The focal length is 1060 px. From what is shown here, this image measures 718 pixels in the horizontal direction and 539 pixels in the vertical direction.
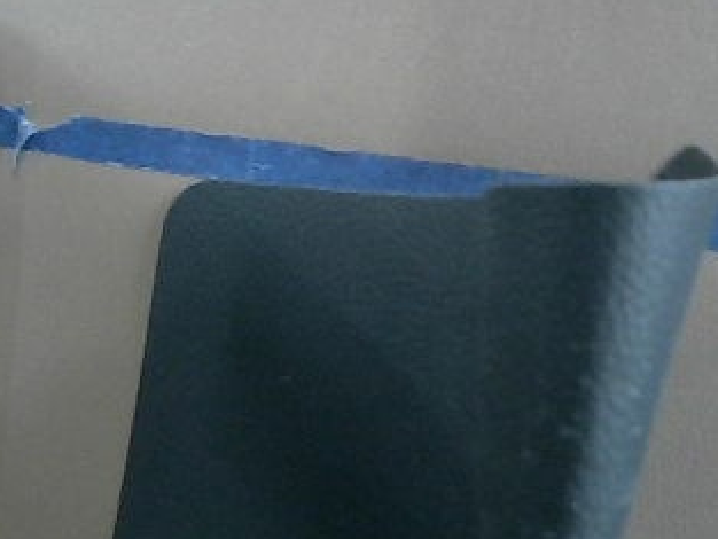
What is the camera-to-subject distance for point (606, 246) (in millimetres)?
155

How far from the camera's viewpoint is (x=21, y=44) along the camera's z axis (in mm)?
247

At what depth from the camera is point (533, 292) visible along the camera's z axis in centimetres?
16.2

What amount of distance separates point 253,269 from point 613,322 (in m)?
0.087

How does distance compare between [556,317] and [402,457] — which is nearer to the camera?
[556,317]

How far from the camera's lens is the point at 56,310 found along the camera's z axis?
0.237 meters

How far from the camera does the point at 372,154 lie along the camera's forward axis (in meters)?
0.215

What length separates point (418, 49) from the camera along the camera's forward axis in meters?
0.213

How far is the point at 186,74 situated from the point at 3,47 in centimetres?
5.0

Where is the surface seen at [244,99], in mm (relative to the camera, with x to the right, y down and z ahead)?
(-24, -36, 226)

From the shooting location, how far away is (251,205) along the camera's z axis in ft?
0.722

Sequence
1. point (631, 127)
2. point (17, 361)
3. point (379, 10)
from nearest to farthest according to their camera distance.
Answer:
point (631, 127), point (379, 10), point (17, 361)

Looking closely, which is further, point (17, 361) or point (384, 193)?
point (17, 361)

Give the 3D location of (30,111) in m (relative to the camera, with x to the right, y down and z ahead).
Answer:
(-0.075, -0.036, 0.245)

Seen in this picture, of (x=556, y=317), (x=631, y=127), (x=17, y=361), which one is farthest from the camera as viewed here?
(x=17, y=361)

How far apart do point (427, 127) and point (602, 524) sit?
0.088 meters

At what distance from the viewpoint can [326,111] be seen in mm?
219

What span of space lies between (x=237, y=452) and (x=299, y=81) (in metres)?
0.077

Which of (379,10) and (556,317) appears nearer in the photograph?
(556,317)

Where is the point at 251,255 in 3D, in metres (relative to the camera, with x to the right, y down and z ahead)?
(-0.022, -0.003, 0.219)

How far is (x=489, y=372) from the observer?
0.172 meters

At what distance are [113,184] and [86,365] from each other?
0.131 ft

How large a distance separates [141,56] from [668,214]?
0.422ft
